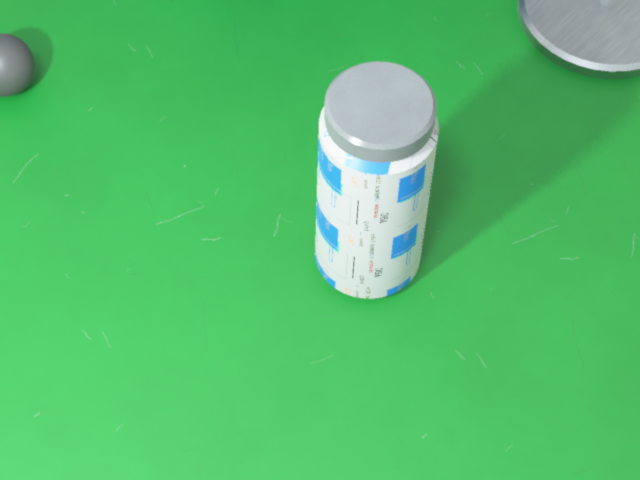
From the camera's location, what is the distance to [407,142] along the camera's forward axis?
727mm

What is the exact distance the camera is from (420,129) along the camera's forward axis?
73.1 cm

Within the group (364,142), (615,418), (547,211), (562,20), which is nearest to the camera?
(364,142)

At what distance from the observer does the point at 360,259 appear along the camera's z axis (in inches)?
31.84

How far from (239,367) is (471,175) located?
0.194 metres

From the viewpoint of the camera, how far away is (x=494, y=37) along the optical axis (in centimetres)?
96.1

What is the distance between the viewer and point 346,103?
0.739 meters

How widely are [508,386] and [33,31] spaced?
39.2 cm

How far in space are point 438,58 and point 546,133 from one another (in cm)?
8.9

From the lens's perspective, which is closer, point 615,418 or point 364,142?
point 364,142

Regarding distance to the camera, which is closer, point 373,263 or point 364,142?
point 364,142

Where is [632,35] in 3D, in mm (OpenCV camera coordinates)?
(203, -133, 946)

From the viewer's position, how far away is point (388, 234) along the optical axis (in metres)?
0.788

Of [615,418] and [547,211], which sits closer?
[615,418]

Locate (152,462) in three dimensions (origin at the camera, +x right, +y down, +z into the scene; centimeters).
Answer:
(-9.1, 12.1, 79.1)

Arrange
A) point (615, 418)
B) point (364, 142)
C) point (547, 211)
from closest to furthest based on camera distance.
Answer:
point (364, 142), point (615, 418), point (547, 211)

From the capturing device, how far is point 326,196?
30.75 inches

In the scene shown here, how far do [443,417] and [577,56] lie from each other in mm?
269

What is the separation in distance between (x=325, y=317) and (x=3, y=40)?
0.267 metres

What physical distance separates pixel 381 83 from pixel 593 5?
10.65 inches

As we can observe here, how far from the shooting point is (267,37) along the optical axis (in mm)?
957

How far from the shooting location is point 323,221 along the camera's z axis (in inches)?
31.70

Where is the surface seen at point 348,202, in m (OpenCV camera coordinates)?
(0.015, -0.020, 0.767)
